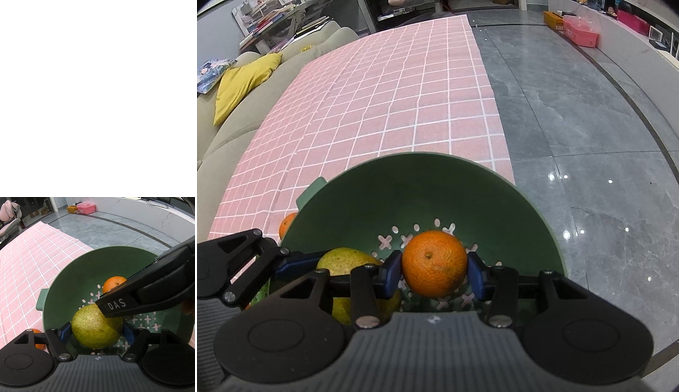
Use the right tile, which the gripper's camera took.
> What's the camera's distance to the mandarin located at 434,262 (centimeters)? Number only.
12.5
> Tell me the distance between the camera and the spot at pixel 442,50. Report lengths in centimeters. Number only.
42.4
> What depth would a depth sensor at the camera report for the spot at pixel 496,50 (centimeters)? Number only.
118.9
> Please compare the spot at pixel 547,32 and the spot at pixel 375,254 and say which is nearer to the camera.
spot at pixel 375,254
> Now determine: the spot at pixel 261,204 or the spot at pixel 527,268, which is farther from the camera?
spot at pixel 261,204
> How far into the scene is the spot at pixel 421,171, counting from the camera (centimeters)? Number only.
16.5
